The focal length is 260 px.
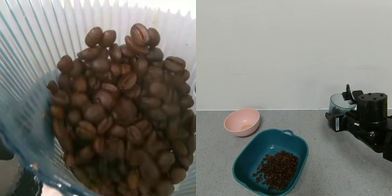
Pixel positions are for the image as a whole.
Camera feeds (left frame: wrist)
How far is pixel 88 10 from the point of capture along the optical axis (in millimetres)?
129

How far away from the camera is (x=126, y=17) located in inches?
5.36

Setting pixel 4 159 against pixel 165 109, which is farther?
pixel 165 109

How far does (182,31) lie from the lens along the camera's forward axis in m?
0.137

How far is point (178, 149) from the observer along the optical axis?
11.4 centimetres

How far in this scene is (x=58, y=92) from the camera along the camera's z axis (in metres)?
0.120

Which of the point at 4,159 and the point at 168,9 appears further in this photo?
the point at 168,9

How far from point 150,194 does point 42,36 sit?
8.3cm

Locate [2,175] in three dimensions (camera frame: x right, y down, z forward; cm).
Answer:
(-2.9, 2.3, 7.9)

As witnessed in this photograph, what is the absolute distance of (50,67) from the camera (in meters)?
0.123

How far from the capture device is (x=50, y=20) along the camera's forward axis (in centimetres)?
11.7

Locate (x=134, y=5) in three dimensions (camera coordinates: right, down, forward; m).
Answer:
(0.020, -0.049, 0.134)

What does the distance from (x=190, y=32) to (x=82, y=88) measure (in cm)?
6.7

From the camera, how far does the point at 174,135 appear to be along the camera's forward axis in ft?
0.377

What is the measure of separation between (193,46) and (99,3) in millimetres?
56

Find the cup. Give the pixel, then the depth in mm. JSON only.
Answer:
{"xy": [61, 14], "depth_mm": 121}

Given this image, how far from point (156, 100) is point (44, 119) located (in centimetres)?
5.1

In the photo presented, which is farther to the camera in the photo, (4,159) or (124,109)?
(124,109)
